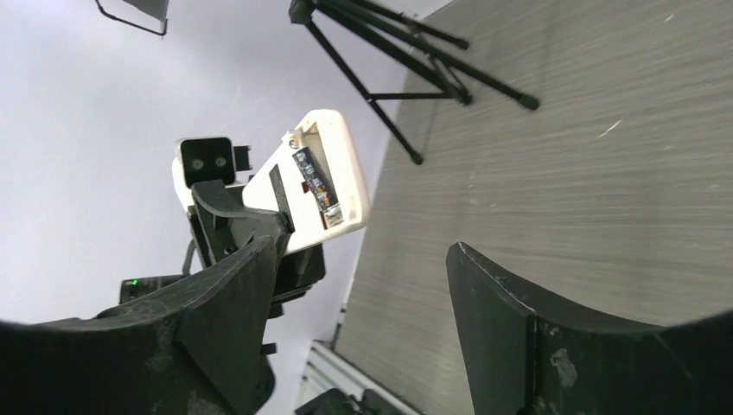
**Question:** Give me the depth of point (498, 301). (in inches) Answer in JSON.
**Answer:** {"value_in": 3.6}

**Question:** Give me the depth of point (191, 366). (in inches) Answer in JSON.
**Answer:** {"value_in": 3.1}

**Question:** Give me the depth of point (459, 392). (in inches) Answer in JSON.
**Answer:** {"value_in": 17.9}

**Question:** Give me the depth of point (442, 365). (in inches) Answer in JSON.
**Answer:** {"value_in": 19.1}

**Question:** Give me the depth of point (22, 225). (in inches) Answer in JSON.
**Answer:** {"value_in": 20.8}

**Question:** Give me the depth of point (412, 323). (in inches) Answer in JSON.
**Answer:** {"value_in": 21.8}

